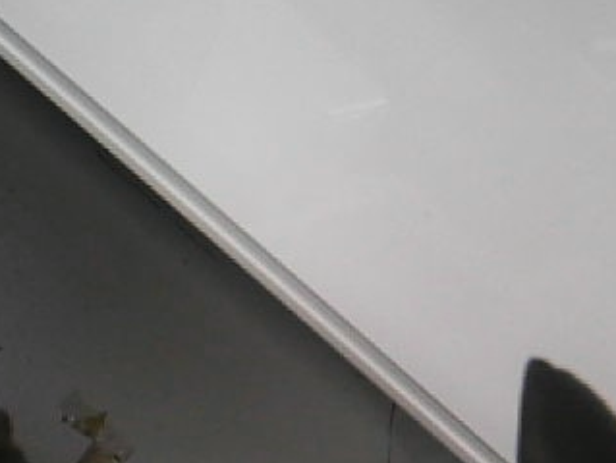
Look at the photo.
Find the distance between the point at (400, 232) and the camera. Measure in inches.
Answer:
Looks like 16.6 inches.
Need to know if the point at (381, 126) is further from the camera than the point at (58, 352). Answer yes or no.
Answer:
no
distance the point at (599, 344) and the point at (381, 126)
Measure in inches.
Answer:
Roughly 5.1 inches.
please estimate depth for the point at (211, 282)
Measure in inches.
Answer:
I'd estimate 45.1 inches.
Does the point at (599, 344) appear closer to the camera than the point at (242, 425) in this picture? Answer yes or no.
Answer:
yes
